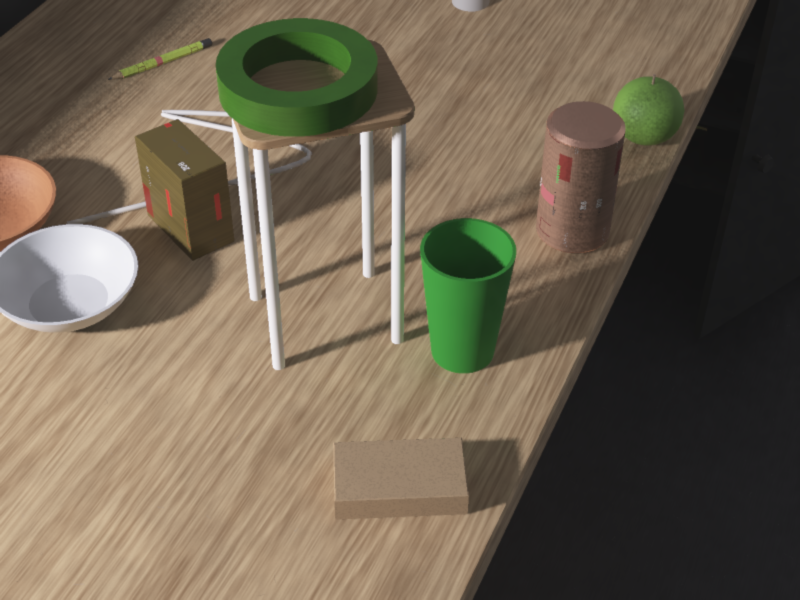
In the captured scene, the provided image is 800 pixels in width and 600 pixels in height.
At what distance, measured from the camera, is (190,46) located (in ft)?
4.471

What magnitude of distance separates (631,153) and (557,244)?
0.170 metres

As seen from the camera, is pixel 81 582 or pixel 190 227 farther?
pixel 190 227

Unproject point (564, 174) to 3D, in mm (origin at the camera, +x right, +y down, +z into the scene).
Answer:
(138, -105, 1079)

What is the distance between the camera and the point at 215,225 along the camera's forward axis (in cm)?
112.0

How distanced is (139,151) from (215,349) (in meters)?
0.198

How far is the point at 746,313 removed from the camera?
86.28 inches

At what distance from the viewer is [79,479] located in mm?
952

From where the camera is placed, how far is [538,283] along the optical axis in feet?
3.641

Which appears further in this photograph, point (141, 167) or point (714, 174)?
point (714, 174)

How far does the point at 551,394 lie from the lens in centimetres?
101.6

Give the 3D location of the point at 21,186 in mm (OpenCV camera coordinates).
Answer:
(-348, -104, 1181)

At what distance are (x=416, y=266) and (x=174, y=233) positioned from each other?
8.49 inches

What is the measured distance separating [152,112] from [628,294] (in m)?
1.148

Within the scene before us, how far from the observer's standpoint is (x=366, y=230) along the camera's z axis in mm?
1077

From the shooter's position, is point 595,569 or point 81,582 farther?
point 595,569

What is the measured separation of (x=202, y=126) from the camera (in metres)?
1.273
